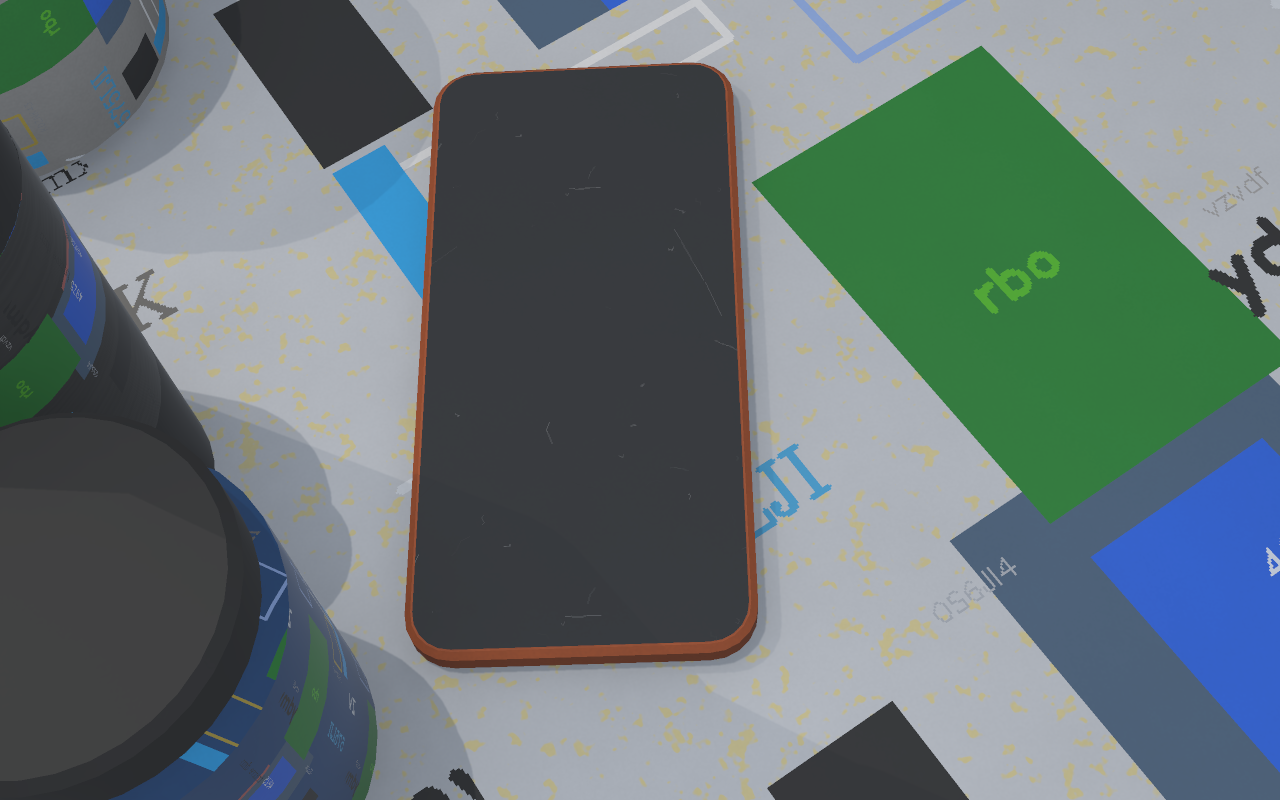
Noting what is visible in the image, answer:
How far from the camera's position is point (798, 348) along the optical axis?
0.388 m

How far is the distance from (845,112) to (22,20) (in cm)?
20.1

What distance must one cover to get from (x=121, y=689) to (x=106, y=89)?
209mm

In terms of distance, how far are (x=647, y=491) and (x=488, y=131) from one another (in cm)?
10.9

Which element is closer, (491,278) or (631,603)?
(631,603)

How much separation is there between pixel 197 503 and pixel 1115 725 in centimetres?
19.5

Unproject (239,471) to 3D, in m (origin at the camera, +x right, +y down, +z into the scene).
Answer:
(-0.094, 0.017, 0.381)

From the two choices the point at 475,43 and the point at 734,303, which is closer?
the point at 734,303

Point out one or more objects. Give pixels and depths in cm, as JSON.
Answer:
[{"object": "phone", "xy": [582, 374], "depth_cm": 37.9}]

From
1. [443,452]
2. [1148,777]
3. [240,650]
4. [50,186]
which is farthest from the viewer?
[50,186]

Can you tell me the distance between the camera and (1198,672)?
13.62 inches

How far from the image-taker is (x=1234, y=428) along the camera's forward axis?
1.219 feet

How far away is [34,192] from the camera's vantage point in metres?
0.286

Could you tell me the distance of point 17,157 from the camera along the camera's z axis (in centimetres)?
28.2

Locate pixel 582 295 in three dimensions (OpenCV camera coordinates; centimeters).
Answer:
(-1.4, -2.5, 38.9)

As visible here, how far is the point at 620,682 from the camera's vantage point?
352mm

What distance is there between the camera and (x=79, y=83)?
0.403 metres

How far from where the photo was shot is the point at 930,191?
0.406 m
